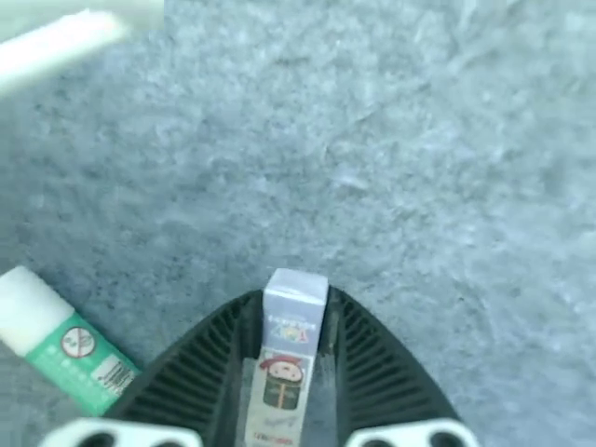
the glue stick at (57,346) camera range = 126 millimetres.
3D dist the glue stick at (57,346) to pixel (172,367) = 58 millimetres.
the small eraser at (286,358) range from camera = 119 millimetres.
